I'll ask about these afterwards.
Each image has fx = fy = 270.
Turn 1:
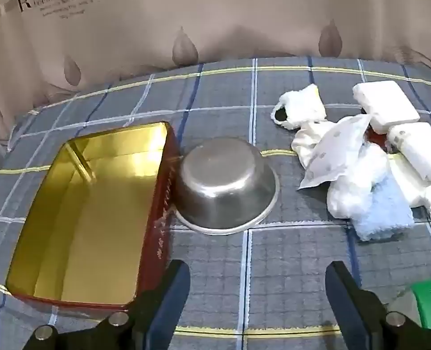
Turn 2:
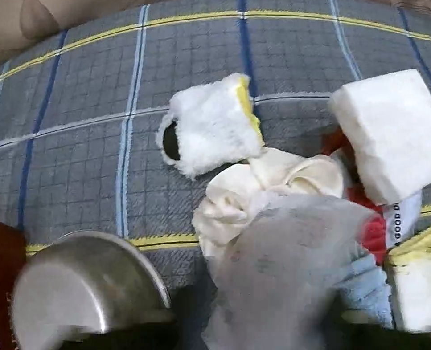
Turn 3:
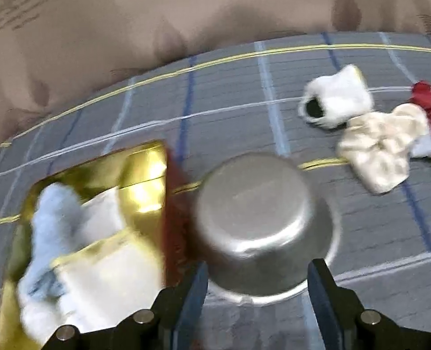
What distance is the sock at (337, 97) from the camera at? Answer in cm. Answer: 24.6cm
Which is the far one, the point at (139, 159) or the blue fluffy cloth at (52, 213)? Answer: The point at (139, 159)
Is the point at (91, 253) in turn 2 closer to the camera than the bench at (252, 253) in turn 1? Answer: Yes
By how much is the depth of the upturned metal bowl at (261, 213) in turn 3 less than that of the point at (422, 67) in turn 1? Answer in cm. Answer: 27.3cm
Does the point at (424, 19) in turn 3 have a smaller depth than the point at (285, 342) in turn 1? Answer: No
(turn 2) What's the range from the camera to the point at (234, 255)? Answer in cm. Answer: 13.8cm
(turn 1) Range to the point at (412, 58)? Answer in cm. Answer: 43.9cm
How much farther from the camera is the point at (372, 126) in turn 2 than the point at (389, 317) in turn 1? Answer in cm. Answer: 6.0cm
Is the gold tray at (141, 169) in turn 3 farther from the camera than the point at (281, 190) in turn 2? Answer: Yes
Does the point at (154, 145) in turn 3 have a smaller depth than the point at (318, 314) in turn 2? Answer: No
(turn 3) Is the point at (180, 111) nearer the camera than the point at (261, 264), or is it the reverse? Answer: The point at (261, 264)
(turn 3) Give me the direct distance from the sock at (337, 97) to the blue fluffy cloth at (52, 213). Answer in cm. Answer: 28.6cm
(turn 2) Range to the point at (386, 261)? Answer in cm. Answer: 13.2cm
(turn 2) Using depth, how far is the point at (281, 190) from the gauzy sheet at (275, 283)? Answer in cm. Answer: 6.0cm
